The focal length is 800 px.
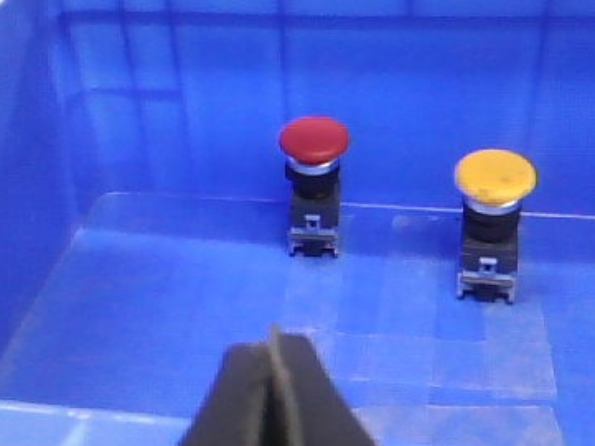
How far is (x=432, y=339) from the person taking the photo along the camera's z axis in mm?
399

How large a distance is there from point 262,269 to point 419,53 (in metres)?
0.142

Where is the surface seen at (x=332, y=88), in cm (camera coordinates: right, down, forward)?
(1.9, -7.3, 43.3)

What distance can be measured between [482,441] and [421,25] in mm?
200

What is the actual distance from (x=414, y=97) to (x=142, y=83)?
0.152 m

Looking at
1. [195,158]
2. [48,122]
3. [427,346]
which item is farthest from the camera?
[195,158]

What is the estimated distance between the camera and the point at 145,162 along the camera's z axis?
0.482 metres

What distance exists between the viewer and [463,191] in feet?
1.257

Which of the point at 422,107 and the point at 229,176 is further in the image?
the point at 229,176

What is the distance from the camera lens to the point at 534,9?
0.393 meters

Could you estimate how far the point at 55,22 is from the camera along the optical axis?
424 millimetres

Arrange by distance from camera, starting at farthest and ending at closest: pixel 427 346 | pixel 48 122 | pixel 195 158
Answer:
pixel 195 158
pixel 48 122
pixel 427 346

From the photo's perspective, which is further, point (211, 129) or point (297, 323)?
point (211, 129)

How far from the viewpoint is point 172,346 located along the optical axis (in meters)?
0.403

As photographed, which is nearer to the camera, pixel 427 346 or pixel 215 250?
pixel 427 346

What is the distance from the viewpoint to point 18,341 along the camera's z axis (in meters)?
0.405

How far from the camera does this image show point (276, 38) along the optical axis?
420 mm

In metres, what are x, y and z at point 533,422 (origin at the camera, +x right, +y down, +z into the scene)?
(0.101, 0.086, 0.360)

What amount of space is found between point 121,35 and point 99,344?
0.544ft

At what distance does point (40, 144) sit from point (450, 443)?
0.252m

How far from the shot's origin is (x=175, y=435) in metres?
0.182

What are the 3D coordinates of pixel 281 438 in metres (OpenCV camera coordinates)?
(-0.002, 0.024, 0.092)

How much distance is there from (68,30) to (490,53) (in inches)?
8.84
